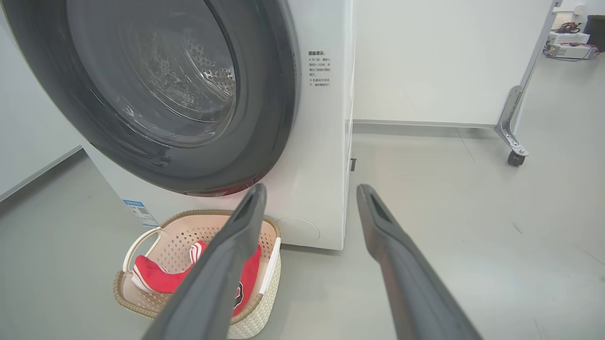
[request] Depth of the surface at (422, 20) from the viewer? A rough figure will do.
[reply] 68 cm
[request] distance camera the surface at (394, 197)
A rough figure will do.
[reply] 69 cm
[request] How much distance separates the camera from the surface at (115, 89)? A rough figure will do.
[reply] 41 cm
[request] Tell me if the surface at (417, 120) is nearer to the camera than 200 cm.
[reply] yes
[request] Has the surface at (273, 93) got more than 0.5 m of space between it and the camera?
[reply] no
